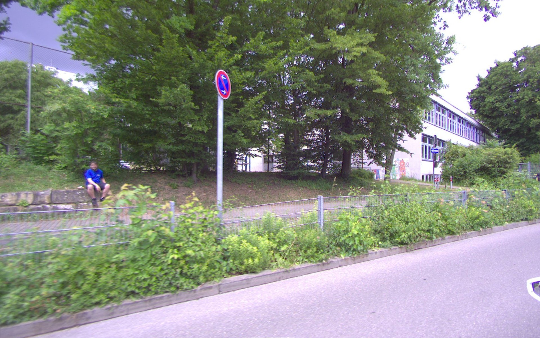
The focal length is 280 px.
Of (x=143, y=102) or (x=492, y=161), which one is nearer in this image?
(x=143, y=102)

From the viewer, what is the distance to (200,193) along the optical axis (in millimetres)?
10680

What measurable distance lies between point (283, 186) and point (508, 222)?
844 cm

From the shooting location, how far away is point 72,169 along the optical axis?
927 centimetres

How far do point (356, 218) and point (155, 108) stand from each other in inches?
330

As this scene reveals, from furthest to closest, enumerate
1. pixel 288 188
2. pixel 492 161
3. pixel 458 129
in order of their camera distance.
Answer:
pixel 458 129 > pixel 492 161 > pixel 288 188

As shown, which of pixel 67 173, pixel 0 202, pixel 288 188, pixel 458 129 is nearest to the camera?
pixel 0 202

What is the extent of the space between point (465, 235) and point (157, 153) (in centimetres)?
1140

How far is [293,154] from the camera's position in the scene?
1488 cm

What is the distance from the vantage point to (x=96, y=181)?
8.43 m

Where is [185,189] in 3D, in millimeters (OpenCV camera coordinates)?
(-3328, 689, 10593)

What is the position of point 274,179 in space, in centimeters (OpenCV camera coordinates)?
(14, 43, 1425)

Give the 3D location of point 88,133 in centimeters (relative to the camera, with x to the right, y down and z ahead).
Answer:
(-569, -112, 857)

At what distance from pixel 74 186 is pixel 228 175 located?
6.10 m

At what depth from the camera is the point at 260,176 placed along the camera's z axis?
46.8ft

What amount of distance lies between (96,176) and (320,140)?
497 inches

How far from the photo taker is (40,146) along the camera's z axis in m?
9.33

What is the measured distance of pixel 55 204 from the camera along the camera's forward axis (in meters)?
7.76

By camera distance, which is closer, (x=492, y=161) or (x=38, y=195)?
(x=38, y=195)

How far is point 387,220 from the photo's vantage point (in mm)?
5445

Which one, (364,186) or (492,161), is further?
(492,161)

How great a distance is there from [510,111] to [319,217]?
52904 millimetres

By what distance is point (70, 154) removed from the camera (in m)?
9.01
